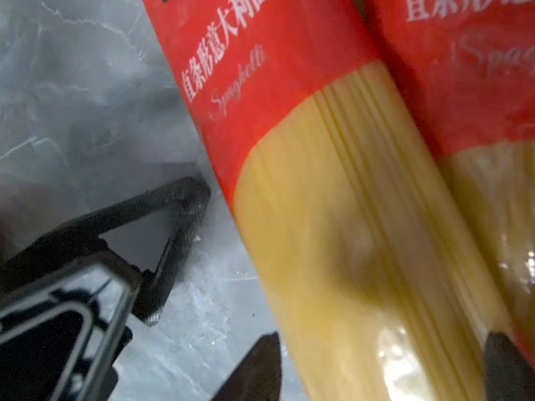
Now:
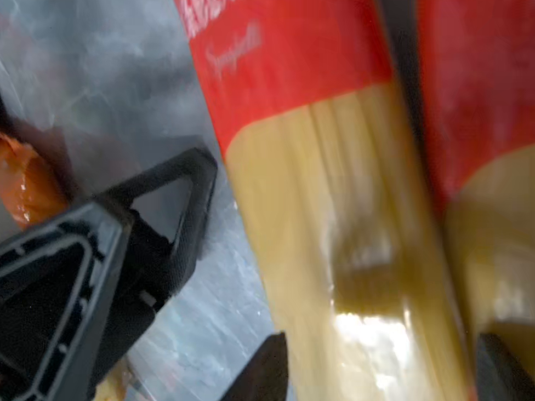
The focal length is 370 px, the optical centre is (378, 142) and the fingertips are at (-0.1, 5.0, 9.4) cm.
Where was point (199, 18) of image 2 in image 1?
[205, 69]
